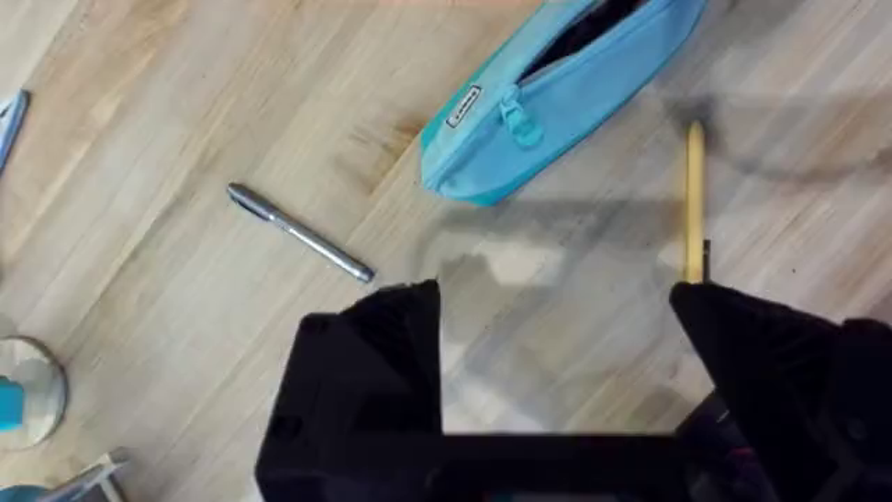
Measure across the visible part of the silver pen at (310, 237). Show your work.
Physical size ≈ 14.3 cm
Endpoints: (227, 186), (373, 277)
Apparent size = √((373 - 227)² + (277 - 186)²) = 172 px
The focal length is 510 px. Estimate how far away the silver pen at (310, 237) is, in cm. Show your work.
Depth = focal length · physical size / apparent size = 510 · 14.3 / 172 = 42.4 cm
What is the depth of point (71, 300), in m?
0.46
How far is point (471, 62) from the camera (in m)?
0.39
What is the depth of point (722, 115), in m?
0.36
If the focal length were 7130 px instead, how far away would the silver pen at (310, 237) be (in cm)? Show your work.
Depth = focal length · physical size / apparent size = 7130 · 14.3 / 172 = 592.8 cm
